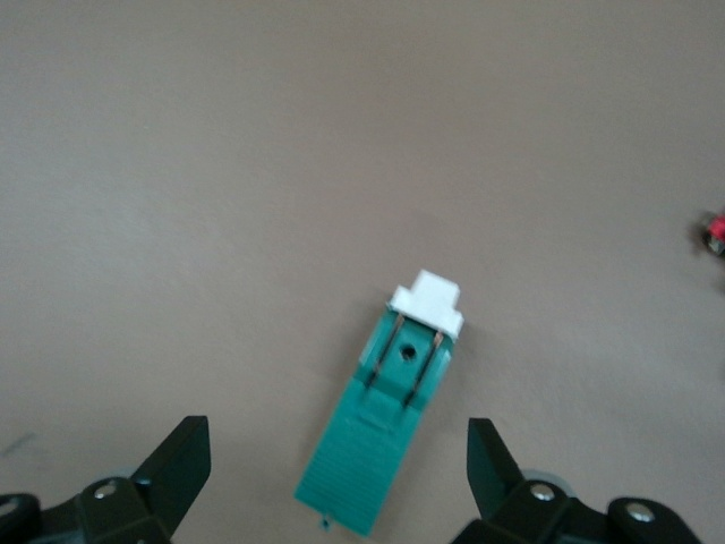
Q: how far are the fingertips from the load switch seen at [384, 428] in centimetres? A rough figure will do. Answer: Roughly 7 centimeters.
